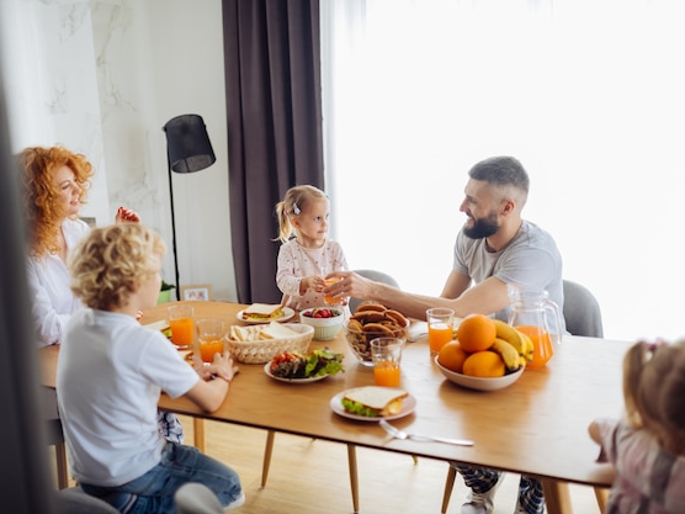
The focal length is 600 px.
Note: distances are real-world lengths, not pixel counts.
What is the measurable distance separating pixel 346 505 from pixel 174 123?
254 centimetres

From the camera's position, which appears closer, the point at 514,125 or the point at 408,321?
the point at 408,321

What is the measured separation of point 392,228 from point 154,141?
1925 millimetres

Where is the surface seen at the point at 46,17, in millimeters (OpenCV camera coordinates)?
(-1787, -1441, 3592)

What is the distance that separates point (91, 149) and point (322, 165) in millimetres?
1528

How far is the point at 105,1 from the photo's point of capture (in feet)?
12.9

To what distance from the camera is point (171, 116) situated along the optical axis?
14.3 ft

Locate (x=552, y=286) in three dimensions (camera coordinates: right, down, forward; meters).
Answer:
(0.80, 0.11, 2.31)

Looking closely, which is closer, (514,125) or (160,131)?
(514,125)

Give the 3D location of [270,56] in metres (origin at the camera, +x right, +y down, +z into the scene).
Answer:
(-0.45, -1.24, 3.71)

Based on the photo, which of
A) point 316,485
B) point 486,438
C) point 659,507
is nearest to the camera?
point 659,507

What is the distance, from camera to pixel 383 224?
3790 millimetres

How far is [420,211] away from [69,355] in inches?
99.4

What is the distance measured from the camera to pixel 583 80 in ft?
10.3

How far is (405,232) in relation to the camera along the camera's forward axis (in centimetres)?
371

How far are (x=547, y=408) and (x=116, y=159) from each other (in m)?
3.50

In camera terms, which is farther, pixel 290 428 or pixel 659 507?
pixel 290 428

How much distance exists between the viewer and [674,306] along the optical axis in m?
3.09

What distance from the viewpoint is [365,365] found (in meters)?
1.73

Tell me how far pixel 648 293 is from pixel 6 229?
3.38 m

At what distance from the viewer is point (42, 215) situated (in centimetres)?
223

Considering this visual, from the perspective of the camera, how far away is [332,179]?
384 cm

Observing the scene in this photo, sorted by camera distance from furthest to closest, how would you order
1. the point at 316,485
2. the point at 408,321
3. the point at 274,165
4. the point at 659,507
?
the point at 274,165
the point at 316,485
the point at 408,321
the point at 659,507
